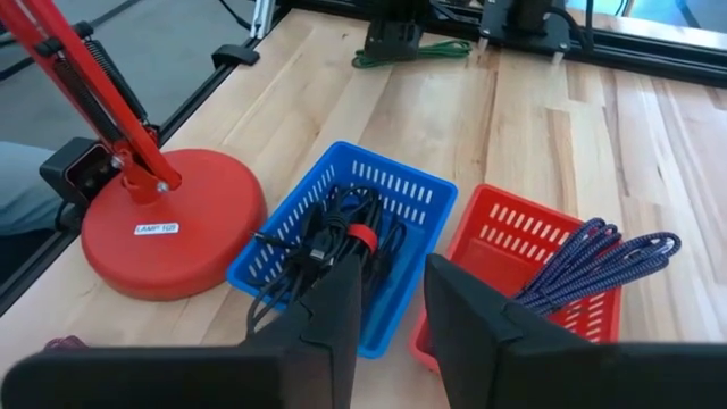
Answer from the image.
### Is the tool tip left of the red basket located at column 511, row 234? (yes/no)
yes

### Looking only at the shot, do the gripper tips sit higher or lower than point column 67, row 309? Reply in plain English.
In the shot, the gripper tips appear higher than point column 67, row 309.

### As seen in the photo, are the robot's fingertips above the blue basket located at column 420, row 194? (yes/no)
No.

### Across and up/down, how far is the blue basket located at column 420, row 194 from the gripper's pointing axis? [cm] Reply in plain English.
The in-plane displacement from the gripper axis to the blue basket located at column 420, row 194 amounts to 4.0 centimeters to the right and 4.4 centimeters down.

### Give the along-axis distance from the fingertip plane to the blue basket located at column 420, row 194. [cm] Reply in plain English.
Only counting the approach direction, the blue basket located at column 420, row 194 is forward of the fingertip plane by 19.8 centimeters.

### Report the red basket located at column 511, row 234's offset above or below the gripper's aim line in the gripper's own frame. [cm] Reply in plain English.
The gripper's vertical error to the red basket located at column 511, row 234, expressed in its own frame, is 7.4 centimeters down.

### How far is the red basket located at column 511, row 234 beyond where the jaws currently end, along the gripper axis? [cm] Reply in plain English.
Only counting the approach direction, the red basket located at column 511, row 234 is forward of the fingertip plane by 18.5 centimeters.

